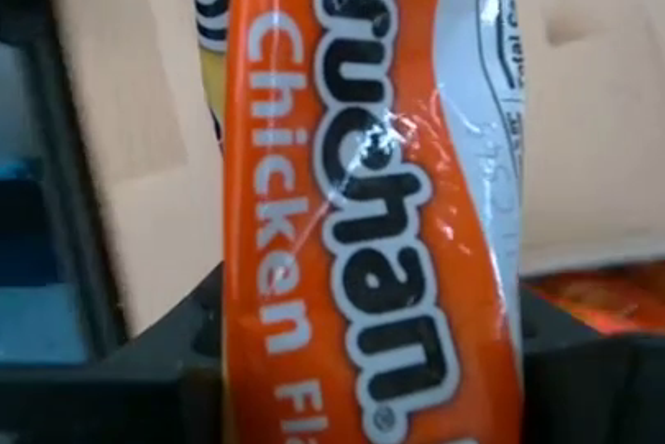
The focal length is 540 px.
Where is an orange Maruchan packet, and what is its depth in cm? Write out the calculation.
Position in the image: (375, 106)
Endpoints: (225, 161), (518, 161)
Size in the image = 518 − 225 = 293 px
Real size ≈ 3.4 cm
Depth = focal length × real size / size in the image = 540 × 3.4 / 293 = 6.3 cm
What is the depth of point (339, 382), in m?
0.055
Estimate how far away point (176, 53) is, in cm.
27.2
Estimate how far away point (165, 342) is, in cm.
6.2
